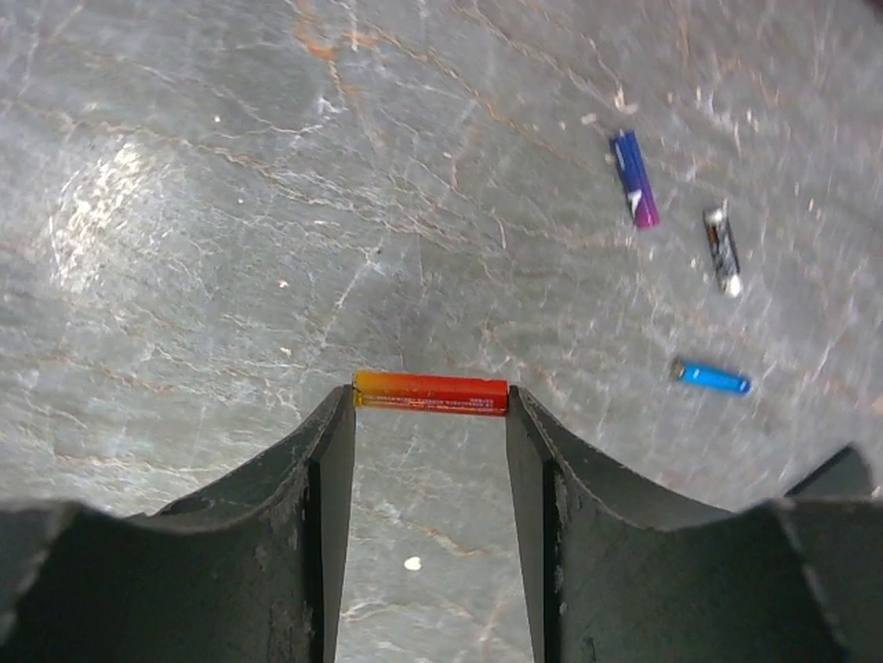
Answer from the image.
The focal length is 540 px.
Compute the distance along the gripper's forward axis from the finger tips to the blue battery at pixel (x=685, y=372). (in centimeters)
6.8 cm
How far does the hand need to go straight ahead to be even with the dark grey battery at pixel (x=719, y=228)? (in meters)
0.116 m
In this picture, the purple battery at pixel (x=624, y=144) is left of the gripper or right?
right
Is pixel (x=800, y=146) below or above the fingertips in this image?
above
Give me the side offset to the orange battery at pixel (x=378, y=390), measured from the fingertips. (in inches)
left 0.6 in
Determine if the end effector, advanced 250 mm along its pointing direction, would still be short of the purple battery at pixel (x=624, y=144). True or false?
false
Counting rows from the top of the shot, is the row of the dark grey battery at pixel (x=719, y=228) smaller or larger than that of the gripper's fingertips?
smaller
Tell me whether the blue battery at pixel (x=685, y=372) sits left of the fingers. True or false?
false
